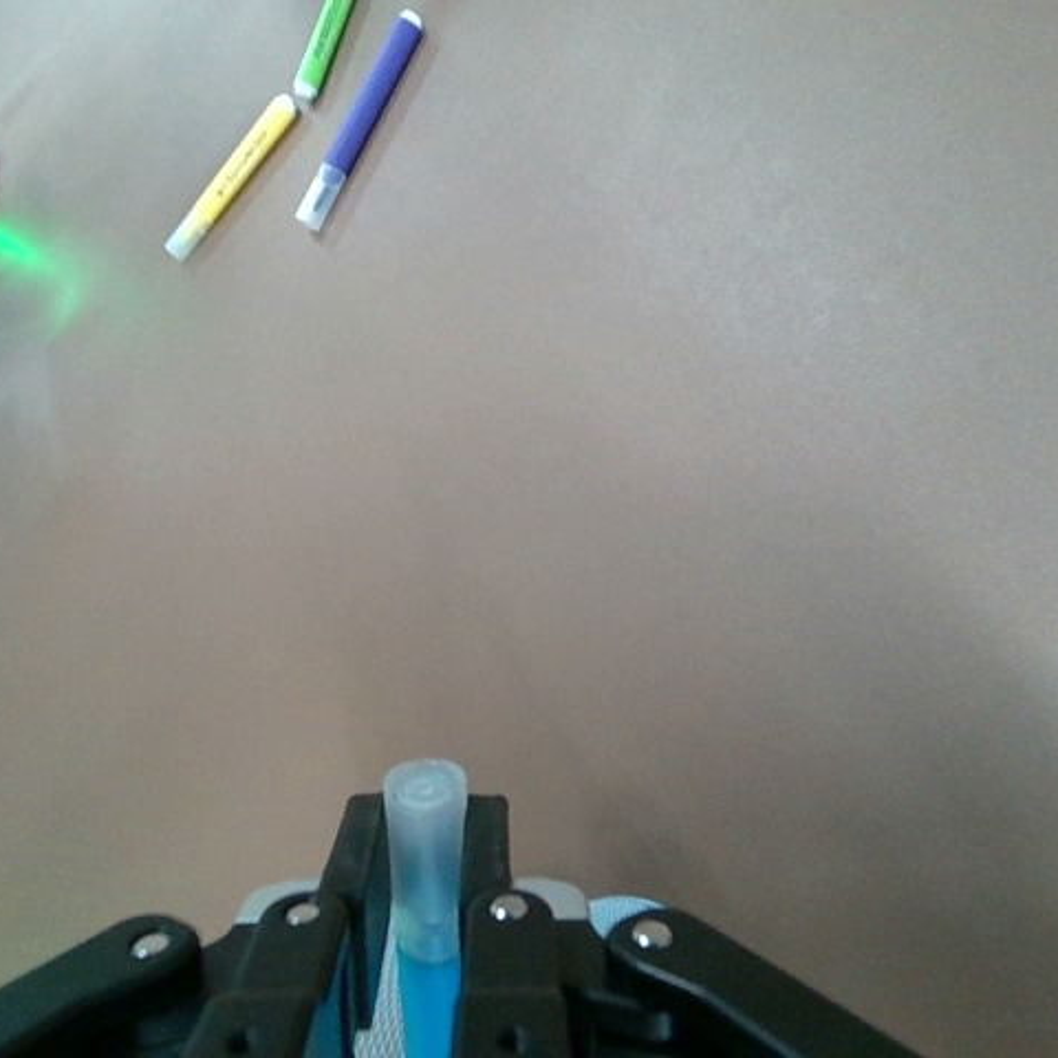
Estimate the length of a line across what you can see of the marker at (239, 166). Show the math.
Physical span ≈ 13.4 cm
Opposite edges: (171, 255), (291, 100)
Apparent span = √((291 - 171)² + (255 - 100)²) = 196 px
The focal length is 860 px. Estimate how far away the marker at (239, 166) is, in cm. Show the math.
Distance from the camera = focal length × physical span / apparent span = 860 × 13.4 / 196 = 58.8 cm
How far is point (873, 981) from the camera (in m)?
0.221
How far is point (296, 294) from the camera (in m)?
0.491
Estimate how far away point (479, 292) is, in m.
0.393
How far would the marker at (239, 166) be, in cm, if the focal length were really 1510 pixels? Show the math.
Distance from the camera = focal length × physical span / apparent span = 1510 × 13.4 / 196 = 103.2 cm
